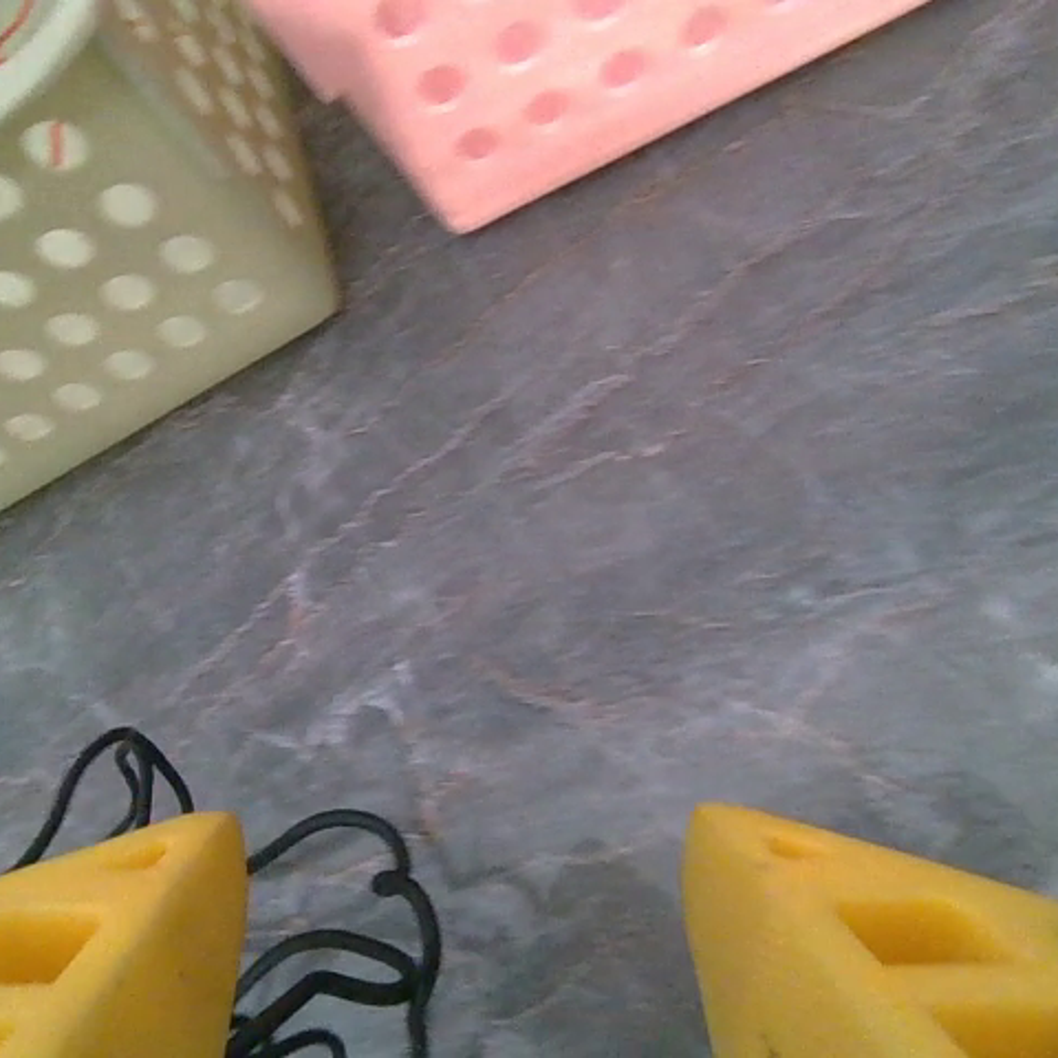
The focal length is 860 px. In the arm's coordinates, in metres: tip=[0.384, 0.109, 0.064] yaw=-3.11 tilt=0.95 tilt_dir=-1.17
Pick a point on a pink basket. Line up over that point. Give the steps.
Pink basket: pixel (499, 100)
Going straight down, the gripper lands at: (600, 859)
Offset right in the image ≈ 0.001 m
Offset up in the image ≈ 0.125 m
Image right, in the arm's axes = (cos(yaw), sin(yaw)) = (cos(-3.11), sin(-3.11)) = (-1.000, -0.032)
Image up, in the arm's axes = (-sin(yaw), cos(yaw)) = (0.032, -1.000)
Move = offset right · image right + offset up · image up = 0.001 · (-1.000, -0.032) + 0.125 · (0.032, -1.000) = (0.003, -0.125) m
Target = tip + move = (0.384, 0.109) + (0.003, -0.125) = (0.387, -0.016) m
Length of the move = √(0.003² + (-0.125)²) = 0.125 m
Lined up before moving (within 0.02 m)? 0.125 ≥ 0.02, so no
